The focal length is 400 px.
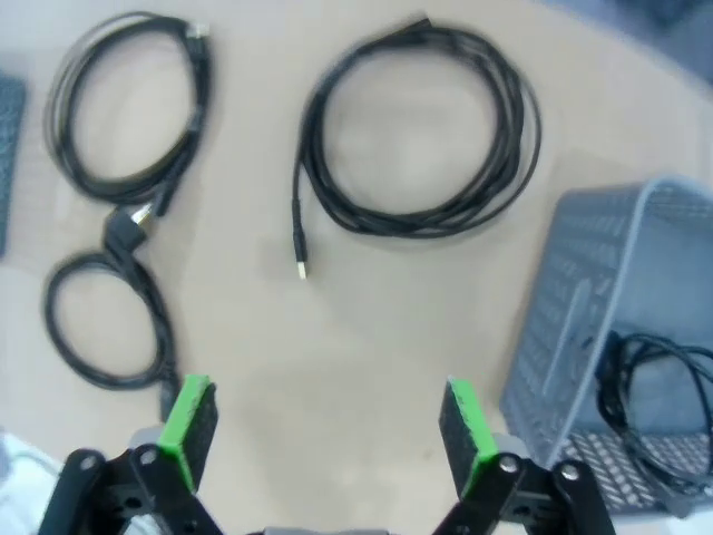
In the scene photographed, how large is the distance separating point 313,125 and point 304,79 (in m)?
0.04

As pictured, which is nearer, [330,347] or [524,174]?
[524,174]

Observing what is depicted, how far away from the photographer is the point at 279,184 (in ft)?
0.98

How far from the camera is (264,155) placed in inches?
11.58

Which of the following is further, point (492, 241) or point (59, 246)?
point (59, 246)

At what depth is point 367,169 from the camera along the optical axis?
11.48 inches

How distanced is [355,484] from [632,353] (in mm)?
277

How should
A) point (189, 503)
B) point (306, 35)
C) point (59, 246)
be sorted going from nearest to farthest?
1. point (189, 503)
2. point (306, 35)
3. point (59, 246)

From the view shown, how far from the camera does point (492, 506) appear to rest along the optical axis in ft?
0.25

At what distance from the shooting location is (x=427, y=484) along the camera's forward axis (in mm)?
345

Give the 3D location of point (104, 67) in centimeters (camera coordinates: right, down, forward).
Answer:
(-23.1, -19.1, 28.4)

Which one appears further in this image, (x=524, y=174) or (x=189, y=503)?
(x=524, y=174)

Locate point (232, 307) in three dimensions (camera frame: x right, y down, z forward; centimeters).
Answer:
(-10.2, 2.5, 32.1)

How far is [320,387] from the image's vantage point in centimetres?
33.0

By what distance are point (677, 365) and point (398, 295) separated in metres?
0.29

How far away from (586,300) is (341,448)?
0.24 metres

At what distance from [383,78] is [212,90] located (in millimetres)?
135

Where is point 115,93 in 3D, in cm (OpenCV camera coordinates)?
(-21.4, -16.3, 28.9)

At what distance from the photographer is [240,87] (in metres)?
0.28

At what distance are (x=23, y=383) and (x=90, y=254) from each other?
0.768 ft

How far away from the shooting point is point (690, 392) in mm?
305

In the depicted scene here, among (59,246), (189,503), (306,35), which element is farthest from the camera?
(59,246)

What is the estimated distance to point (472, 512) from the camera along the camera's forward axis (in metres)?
0.07
